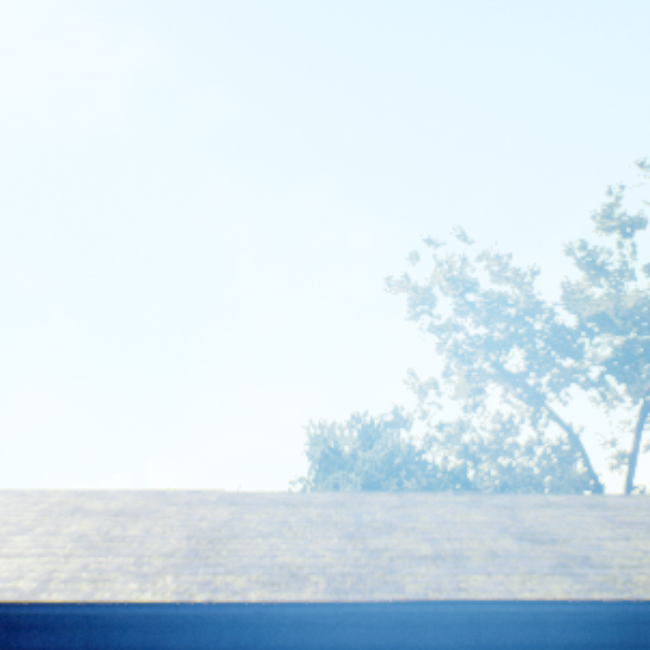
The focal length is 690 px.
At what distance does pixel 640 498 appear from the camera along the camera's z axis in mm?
13351

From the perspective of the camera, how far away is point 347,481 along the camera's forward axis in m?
76.0

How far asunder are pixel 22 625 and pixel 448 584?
15.9ft

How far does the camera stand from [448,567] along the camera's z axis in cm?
824

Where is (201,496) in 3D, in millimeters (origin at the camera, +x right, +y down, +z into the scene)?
(-2253, 3241, 13202)

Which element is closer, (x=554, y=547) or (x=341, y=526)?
(x=554, y=547)

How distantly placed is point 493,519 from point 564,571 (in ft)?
10.1

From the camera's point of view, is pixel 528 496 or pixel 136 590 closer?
pixel 136 590

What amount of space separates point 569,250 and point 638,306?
4.67 metres

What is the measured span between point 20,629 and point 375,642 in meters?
4.02

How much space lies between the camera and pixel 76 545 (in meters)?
9.27

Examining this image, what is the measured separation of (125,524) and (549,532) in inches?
250

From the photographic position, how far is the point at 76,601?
277 inches

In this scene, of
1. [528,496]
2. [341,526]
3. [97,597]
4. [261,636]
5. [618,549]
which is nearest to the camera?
[97,597]

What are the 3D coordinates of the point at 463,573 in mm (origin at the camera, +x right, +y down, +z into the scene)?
(1641, 2903, 7963)

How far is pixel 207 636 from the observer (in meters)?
8.12

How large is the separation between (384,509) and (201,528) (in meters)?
3.29

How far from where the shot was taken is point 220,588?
24.3 feet

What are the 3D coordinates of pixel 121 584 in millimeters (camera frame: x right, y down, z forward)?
(-2115, 2768, 7556)

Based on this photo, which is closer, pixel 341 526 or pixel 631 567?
pixel 631 567

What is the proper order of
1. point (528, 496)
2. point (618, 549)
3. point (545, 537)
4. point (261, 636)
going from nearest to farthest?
1. point (261, 636)
2. point (618, 549)
3. point (545, 537)
4. point (528, 496)

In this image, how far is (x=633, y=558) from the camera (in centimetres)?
866

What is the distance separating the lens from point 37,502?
12397 millimetres
